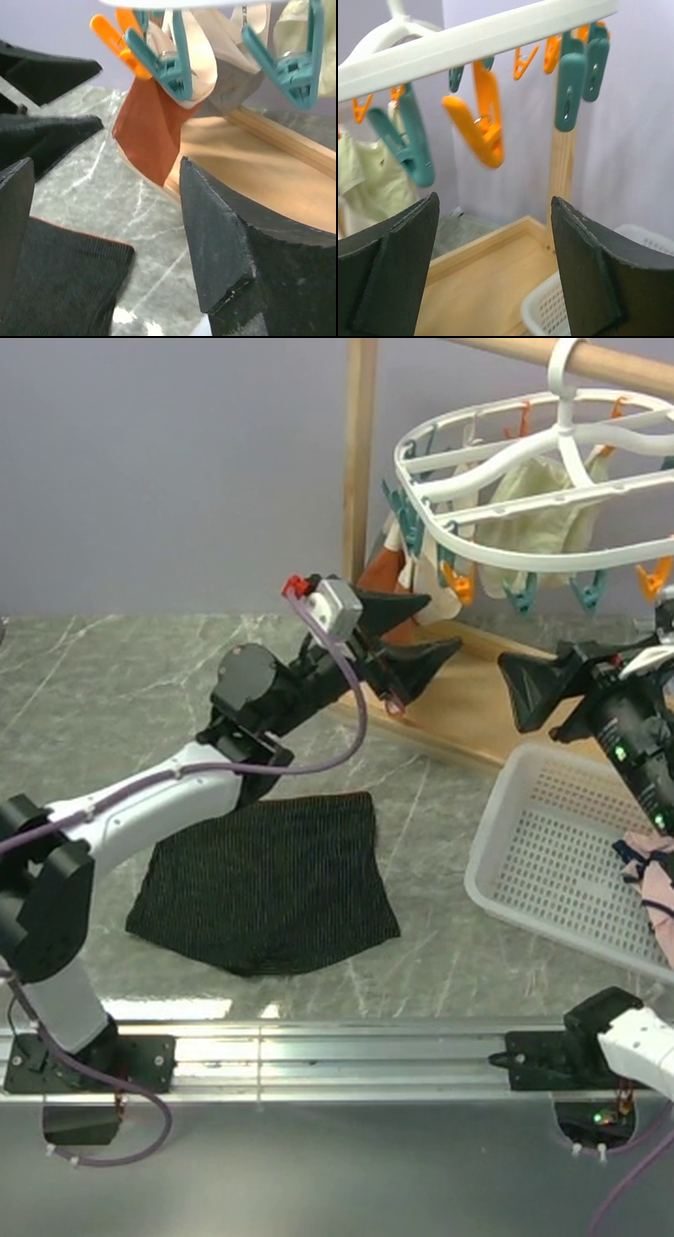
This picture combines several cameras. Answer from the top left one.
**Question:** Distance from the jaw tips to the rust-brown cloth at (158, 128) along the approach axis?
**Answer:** 21.3 centimeters.

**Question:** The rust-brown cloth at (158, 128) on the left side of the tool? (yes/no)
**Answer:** No.

